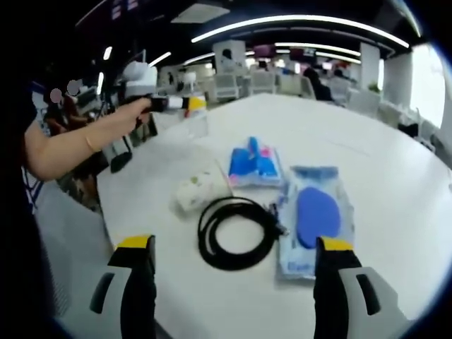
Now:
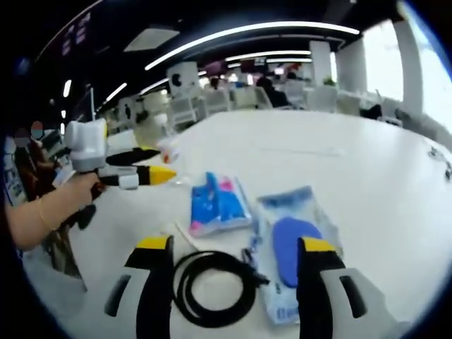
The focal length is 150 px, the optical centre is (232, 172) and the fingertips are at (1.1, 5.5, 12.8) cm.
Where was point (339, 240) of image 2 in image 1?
[353, 217]
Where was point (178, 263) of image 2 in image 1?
[211, 203]
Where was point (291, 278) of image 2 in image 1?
[306, 239]
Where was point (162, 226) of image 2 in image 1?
[200, 172]
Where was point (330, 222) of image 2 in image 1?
[349, 201]
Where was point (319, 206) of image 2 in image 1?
[341, 185]
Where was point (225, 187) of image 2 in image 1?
[263, 153]
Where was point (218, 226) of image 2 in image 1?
[252, 181]
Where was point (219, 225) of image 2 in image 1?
[253, 181]
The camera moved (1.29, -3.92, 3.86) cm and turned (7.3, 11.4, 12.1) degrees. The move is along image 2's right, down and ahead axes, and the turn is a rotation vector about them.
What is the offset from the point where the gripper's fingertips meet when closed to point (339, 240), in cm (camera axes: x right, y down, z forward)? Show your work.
Same point in image 1: (353, 217)
Lens distortion: too large to triangulate
Depth by eye ≈ 15.5 cm
Right of the camera ≈ 15.0 cm
Down from the camera ≈ 9.6 cm
Offset = (right, down, depth) - fingertips = (15.0, 9.6, 15.5) - (1.1, 5.5, 12.8) = (13.9, 4.1, 2.7) cm
Between the fingers? no
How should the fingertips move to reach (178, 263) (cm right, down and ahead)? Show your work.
Same point in image 1: (211, 203)
Lens distortion: too large to triangulate
Depth by eye ≈ 16.4 cm
Right of the camera ≈ -7.3 cm
Down from the camera ≈ 12.3 cm
Offset = (right, down, depth) - fingertips = (-7.3, 12.3, 16.4) - (1.1, 5.5, 12.8) = (-8.4, 6.8, 3.6) cm
Between the fingers? no
